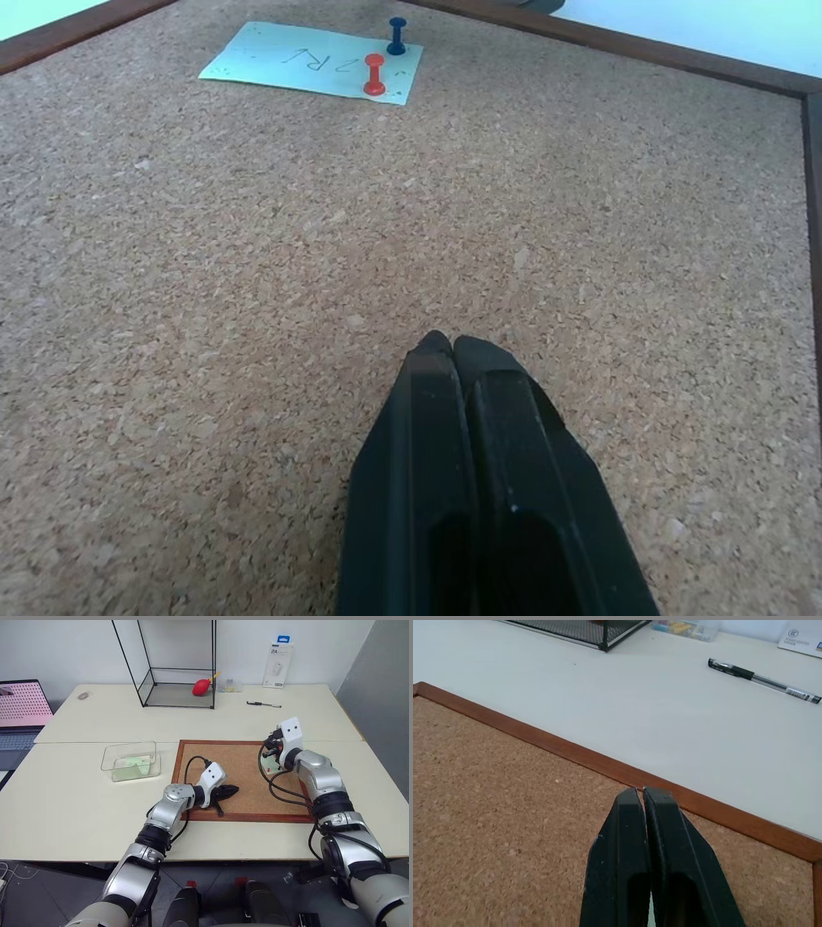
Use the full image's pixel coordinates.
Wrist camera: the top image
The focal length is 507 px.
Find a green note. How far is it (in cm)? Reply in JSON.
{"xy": [310, 65], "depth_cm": 18.9}
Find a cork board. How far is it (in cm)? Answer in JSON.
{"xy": [193, 359], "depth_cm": 10.4}
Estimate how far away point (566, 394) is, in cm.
10.4
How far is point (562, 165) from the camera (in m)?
0.16
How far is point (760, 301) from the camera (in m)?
0.12
